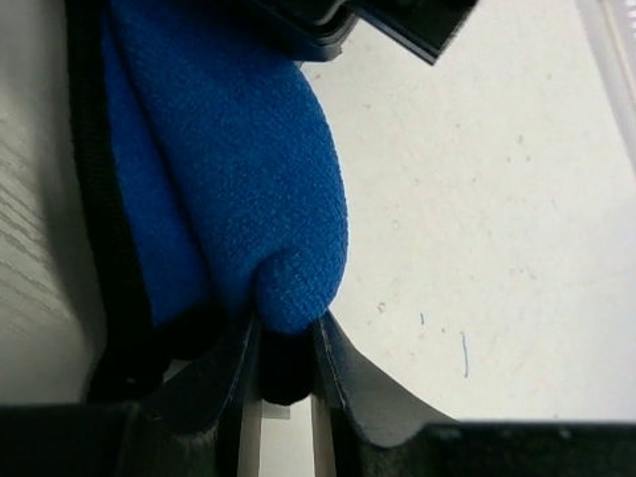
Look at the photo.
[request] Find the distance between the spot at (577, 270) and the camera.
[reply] 0.383 meters
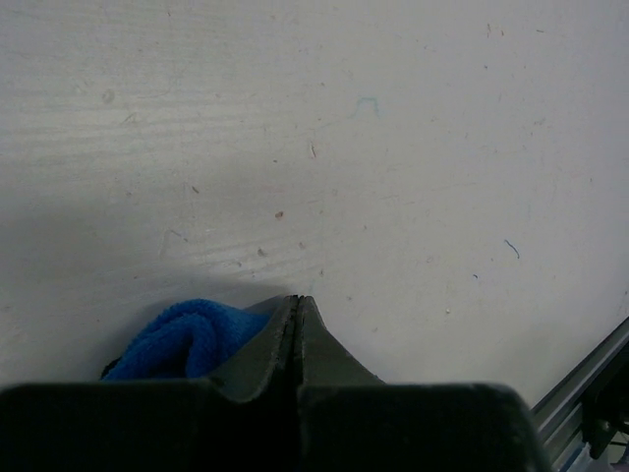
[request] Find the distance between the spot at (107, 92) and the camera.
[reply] 0.108 meters
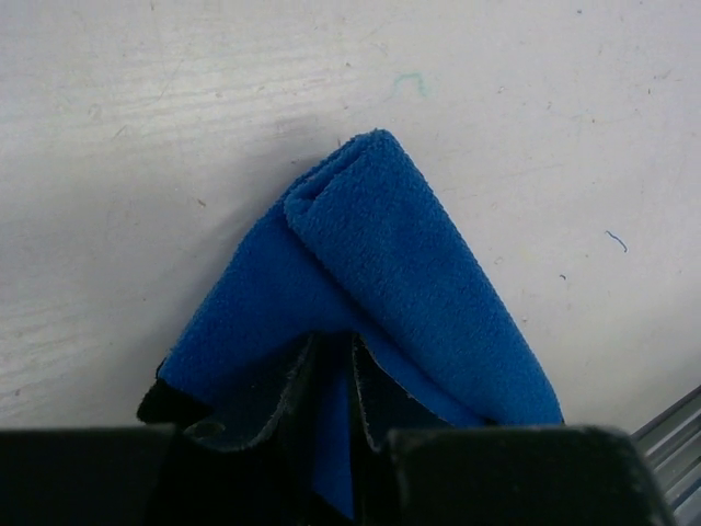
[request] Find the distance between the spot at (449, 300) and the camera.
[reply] 0.139 meters
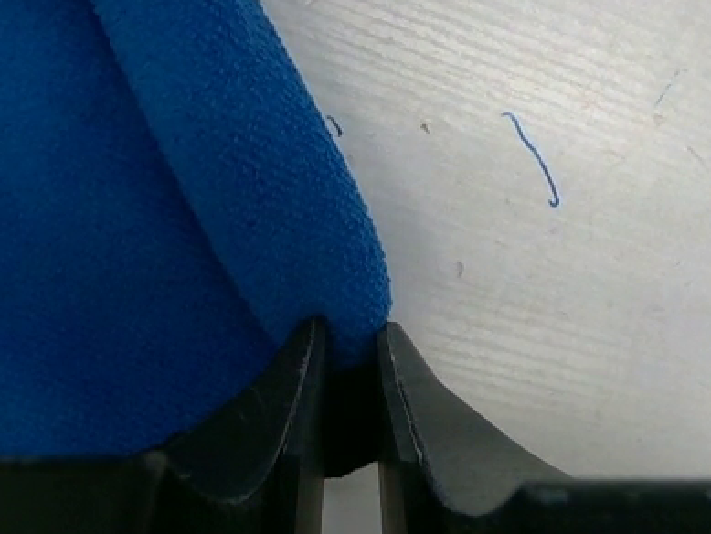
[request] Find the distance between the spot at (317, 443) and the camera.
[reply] 0.110 meters
